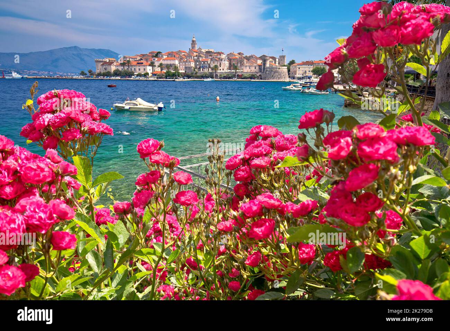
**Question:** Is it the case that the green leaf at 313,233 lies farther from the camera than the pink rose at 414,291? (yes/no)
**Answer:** Yes

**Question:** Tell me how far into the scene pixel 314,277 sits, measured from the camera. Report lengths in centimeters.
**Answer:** 59.5 centimeters

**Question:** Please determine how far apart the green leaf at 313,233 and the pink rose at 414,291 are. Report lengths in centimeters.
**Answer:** 16.6 centimeters

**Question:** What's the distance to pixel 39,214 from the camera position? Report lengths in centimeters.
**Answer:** 42.6 centimeters

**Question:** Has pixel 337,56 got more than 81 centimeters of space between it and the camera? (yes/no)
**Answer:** No

